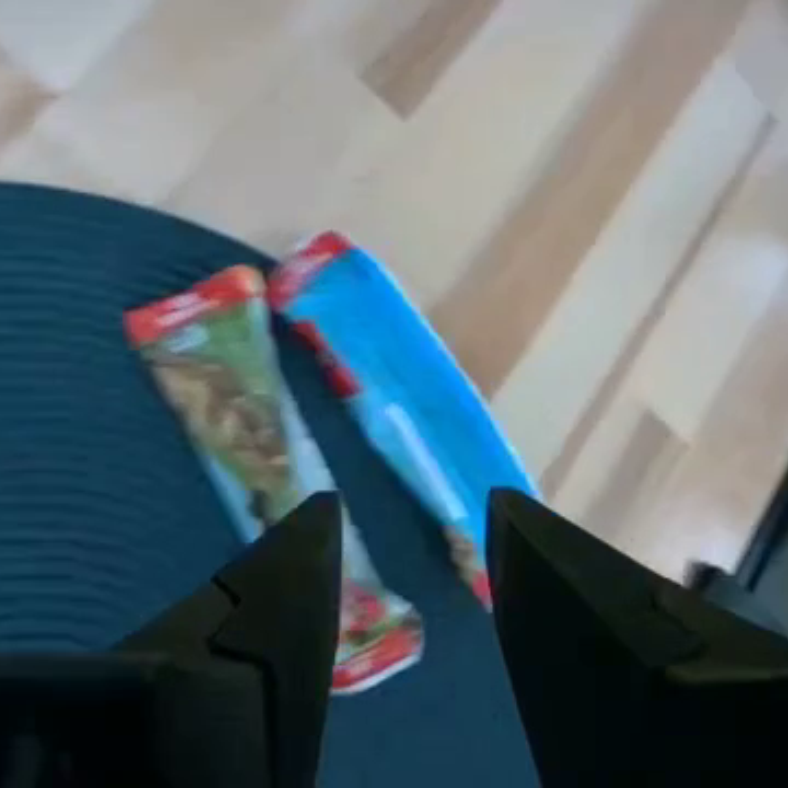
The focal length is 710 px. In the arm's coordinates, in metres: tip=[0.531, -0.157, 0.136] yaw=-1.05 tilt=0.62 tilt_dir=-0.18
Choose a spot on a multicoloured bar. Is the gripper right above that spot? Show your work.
Multicoloured bar: at (246, 416)
Where the gripper would land: (231, 501)
Gap right in the image ≈ 0.003 m
Gap up in the image ≈ 0.025 m
Image right, in the arm's axes = (cos(yaw), sin(yaw)) = (cos(-1.05), sin(-1.05)) = (0.498, -0.867)
Image up, in the arm's axes = (-sin(yaw), cos(yaw)) = (0.867, 0.498)
Move = gap right × image right + gap up × image up = 0.003 × (0.498, -0.867) + 0.025 × (0.867, 0.498) = (0.023, 0.010) m
Target = tip + move = (0.531, -0.157) + (0.023, 0.010) = (0.554, -0.147) m
Length of the move = √(0.023² + 0.010²) = 0.025 m
Lined up (within 0.02 m)? 0.025 ≥ 0.02, so no
